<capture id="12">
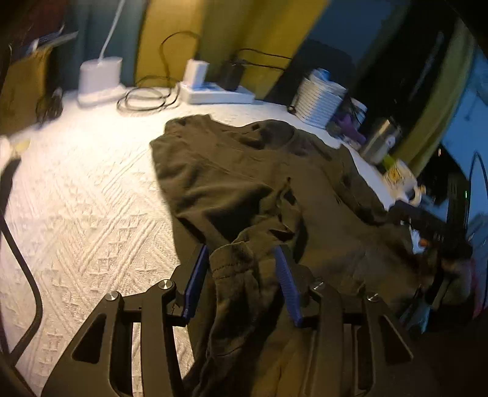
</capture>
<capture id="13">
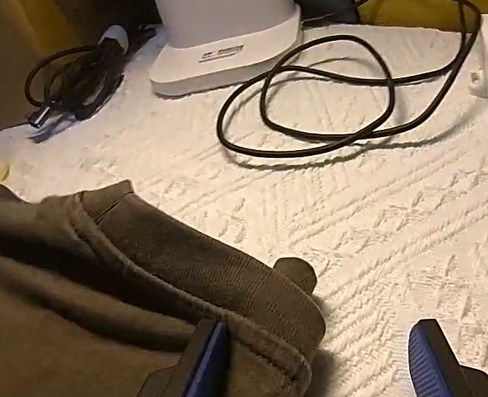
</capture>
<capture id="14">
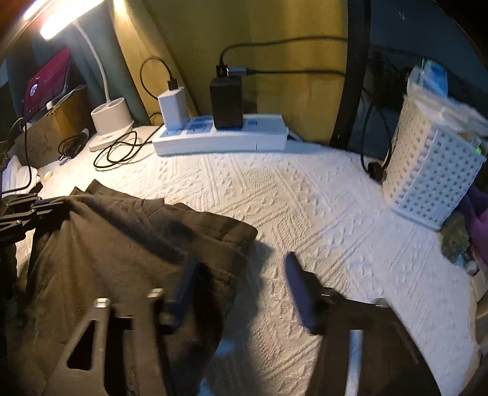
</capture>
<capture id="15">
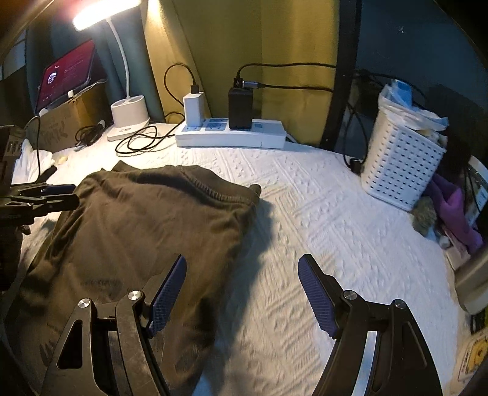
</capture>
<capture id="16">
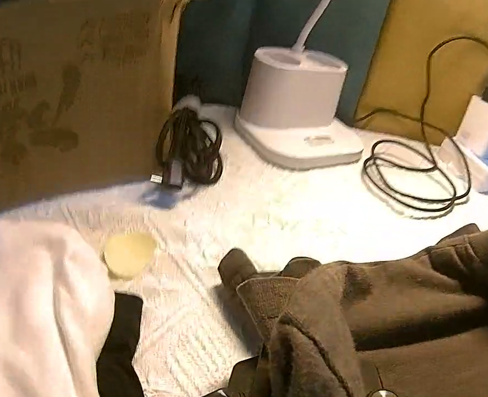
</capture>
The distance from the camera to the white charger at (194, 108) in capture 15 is 27.8 cm.
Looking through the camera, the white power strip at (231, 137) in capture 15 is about 29.2 cm away.
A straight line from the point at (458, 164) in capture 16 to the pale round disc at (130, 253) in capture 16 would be 34.4 cm long.
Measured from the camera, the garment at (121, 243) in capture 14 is 13.4 cm away.
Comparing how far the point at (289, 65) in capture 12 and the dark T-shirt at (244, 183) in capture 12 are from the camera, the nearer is the dark T-shirt at (244, 183) in capture 12.
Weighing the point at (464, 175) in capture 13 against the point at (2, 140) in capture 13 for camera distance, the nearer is the point at (464, 175) in capture 13.
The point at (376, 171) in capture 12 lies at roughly 46.7 cm from the camera.
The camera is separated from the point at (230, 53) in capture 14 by 18.9 cm.
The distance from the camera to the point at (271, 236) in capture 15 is 18.6 cm.
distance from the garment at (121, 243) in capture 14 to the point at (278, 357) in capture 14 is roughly 14.8 cm
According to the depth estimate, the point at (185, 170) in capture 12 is 18.0 cm from the camera.
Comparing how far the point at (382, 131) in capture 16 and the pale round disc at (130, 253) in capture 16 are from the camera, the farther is the point at (382, 131) in capture 16.
